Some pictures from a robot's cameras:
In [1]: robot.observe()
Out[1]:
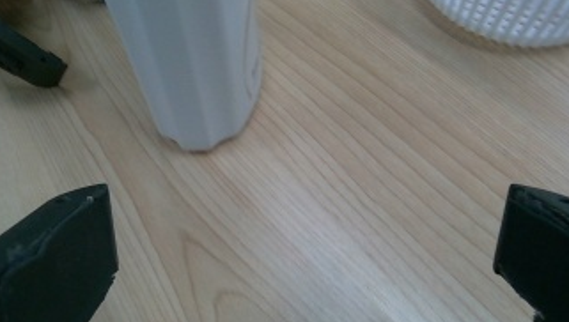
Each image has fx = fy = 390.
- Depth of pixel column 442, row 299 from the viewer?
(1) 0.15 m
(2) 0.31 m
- (1) 0.15 m
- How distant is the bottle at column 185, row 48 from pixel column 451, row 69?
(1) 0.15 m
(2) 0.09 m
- (1) 0.15 m
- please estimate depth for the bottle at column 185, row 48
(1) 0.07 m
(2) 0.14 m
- (2) 0.14 m
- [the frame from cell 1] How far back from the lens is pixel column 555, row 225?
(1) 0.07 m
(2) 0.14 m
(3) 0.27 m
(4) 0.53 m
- (1) 0.07 m
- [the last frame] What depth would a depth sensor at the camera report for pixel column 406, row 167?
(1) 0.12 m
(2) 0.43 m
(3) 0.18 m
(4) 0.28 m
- (3) 0.18 m
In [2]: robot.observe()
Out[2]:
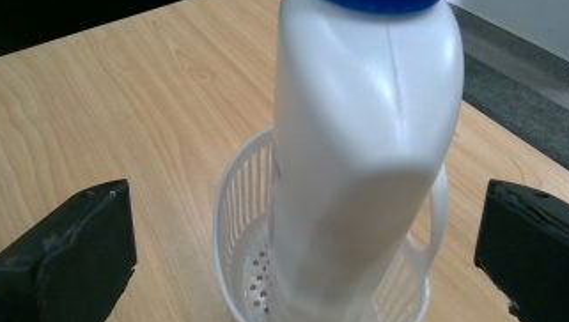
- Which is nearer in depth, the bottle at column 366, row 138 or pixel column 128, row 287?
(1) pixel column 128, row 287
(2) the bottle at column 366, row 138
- (2) the bottle at column 366, row 138
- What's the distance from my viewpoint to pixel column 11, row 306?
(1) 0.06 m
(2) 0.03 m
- (1) 0.06 m
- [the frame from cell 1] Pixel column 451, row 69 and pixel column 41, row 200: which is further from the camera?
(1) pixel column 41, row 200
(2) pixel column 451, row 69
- (2) pixel column 451, row 69
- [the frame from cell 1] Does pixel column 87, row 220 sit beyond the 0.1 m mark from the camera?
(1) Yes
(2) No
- (2) No
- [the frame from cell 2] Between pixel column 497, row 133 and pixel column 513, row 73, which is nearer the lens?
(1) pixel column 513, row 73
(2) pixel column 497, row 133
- (2) pixel column 497, row 133
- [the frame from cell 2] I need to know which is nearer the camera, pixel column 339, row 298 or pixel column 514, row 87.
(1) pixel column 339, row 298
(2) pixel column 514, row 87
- (1) pixel column 339, row 298
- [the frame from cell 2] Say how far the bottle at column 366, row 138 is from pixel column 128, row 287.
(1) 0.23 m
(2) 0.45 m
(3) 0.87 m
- (1) 0.23 m
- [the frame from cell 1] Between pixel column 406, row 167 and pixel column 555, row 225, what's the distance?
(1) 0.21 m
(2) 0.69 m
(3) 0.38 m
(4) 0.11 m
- (4) 0.11 m
